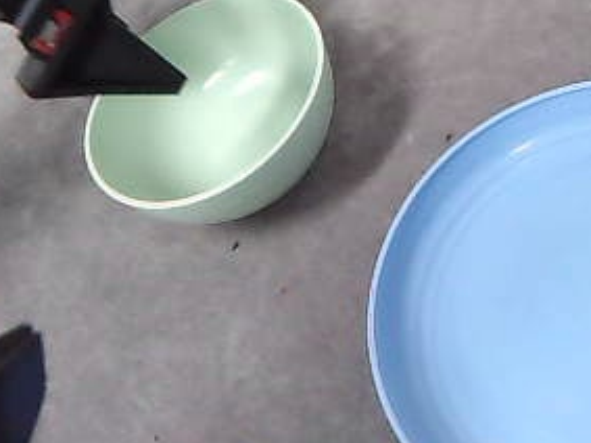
The surface at (546, 184) is at a depth of 41 centimeters.
Between the surface at (489, 375) and the bowl at pixel (218, 109), the one closer to the camera is the surface at (489, 375).
The straight-line distance between the bowl at pixel (218, 109) and the surface at (556, 329) is 24 centimeters.
Comparing the surface at (343, 57) with the surface at (556, 329), the nearer to the camera is the surface at (556, 329).
The range from the camera to the surface at (583, 134) is 41 centimeters.
Seen from the camera, the surface at (134, 95) lies at a depth of 52 centimeters.
